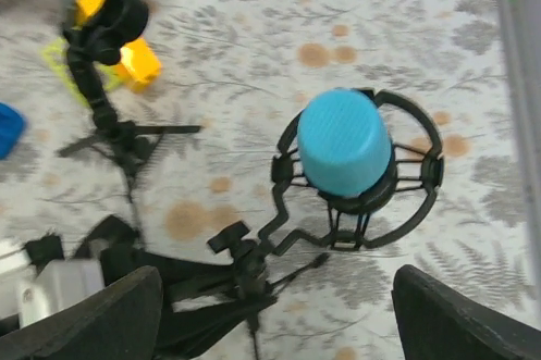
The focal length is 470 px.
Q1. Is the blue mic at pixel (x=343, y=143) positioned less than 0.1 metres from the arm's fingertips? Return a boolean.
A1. true

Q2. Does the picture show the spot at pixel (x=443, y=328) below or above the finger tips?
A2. below

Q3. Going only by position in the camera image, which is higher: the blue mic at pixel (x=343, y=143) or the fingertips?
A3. the blue mic at pixel (x=343, y=143)

